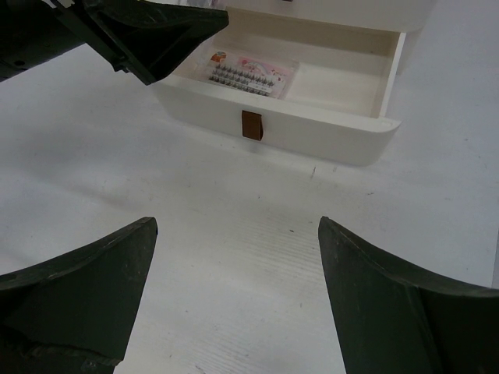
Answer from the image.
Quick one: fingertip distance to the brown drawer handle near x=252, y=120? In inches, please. 7.2
